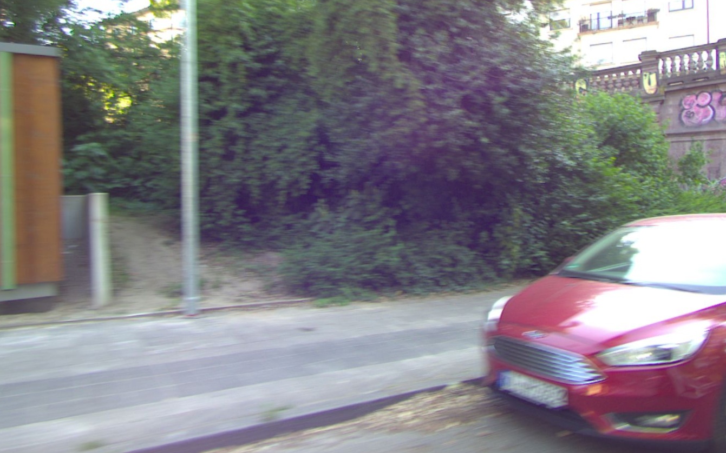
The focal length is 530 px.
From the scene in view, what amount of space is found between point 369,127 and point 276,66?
10.2 feet

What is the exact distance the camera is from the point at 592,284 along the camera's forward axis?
3.83 meters

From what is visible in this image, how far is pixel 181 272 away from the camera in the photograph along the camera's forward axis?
7891 millimetres

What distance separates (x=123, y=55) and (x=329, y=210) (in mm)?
6999

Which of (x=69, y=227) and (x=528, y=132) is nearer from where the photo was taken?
(x=528, y=132)

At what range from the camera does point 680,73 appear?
824 inches

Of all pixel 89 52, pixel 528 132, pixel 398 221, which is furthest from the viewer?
pixel 89 52

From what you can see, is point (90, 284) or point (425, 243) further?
point (425, 243)

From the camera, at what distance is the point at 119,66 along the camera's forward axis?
485 inches

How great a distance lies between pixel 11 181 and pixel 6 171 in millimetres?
130

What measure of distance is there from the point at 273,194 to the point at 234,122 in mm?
1456

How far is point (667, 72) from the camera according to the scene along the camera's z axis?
21.1 m

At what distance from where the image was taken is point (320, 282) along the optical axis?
7768mm

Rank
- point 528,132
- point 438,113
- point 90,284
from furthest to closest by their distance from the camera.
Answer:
1. point 528,132
2. point 438,113
3. point 90,284

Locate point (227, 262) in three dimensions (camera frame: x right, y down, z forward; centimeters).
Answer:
(-210, 53, 830)

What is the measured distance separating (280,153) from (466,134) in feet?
10.5

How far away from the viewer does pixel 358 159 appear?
789 cm

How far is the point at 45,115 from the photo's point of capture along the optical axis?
6340mm

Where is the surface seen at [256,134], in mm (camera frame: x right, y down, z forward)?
(-1842, -1524, 9156)

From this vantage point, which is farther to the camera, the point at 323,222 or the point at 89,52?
the point at 89,52

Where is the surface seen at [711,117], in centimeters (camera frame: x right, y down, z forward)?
(1361, -412, 2058)

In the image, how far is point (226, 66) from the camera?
30.6 feet

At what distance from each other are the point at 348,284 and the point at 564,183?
19.1 ft
